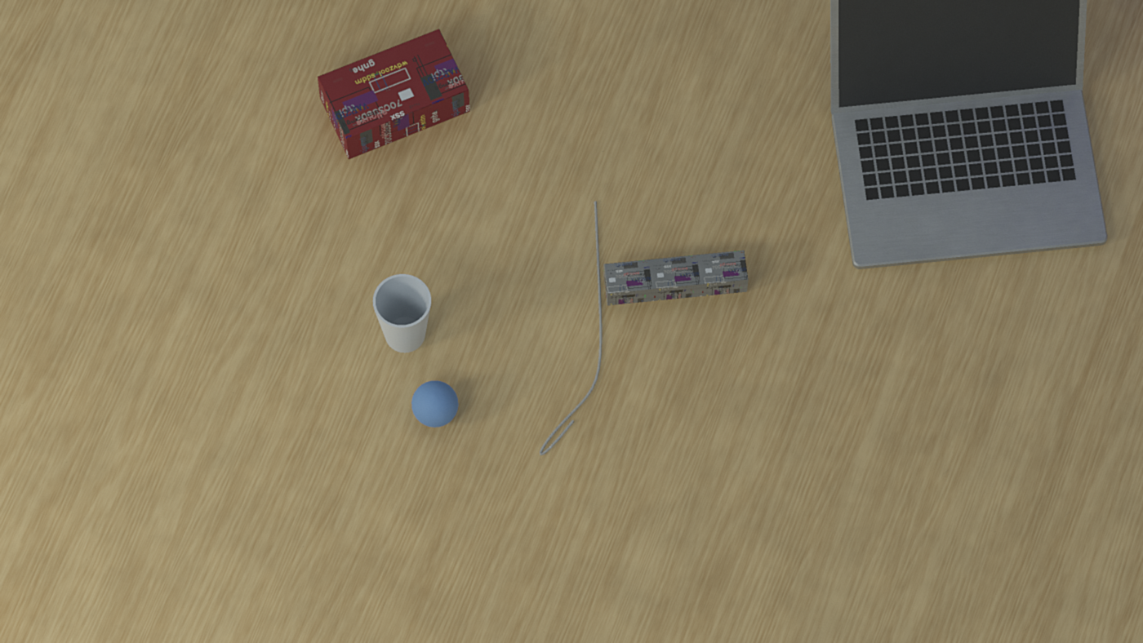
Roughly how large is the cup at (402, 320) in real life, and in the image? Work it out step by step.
Real span ≈ 9.9 cm
Endpoints: (402, 274), (402, 352)
Span in the image = 352 − 274 = 78 px
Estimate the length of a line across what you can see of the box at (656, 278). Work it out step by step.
Real span ≈ 17.4 cm
Endpoints: (605, 284), (746, 270)
Span in the image = √((746 − 605)² + (284 − 270)²) = 142 px
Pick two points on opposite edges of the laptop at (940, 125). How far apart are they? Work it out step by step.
Real span ≈ 31.8 cm
Endpoints: (833, 135), (1085, 113)
Span in the image = √((1085 − 833)² + (135 − 113)²) = 253 px
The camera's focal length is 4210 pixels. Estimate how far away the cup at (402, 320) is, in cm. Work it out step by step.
Distance = focal length × real span ÷ span in the image = 4210 × 9.9 ÷ 78 = 534.3 cm
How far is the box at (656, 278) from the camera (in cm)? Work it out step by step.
Distance = focal length × real span ÷ span in the image = 4210 × 17.4 ÷ 142 = 515.9 cm
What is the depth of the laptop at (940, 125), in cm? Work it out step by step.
Distance = focal length × real span ÷ span in the image = 4210 × 31.8 ÷ 253 = 529.2 cm
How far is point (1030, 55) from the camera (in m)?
5.242
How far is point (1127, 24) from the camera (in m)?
5.336
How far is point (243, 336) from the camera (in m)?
5.169
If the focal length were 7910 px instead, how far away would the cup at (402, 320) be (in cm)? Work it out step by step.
Distance = focal length × real span ÷ span in the image = 7910 × 9.9 ÷ 78 = 1004.0 cm
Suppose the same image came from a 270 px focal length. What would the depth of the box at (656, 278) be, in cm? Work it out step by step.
Distance = focal length × real span ÷ span in the image = 270 × 17.4 ÷ 142 = 33.1 cm
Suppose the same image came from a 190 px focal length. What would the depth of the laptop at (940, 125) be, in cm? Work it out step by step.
Distance = focal length × real span ÷ span in the image = 190 × 31.8 ÷ 253 = 23.9 cm
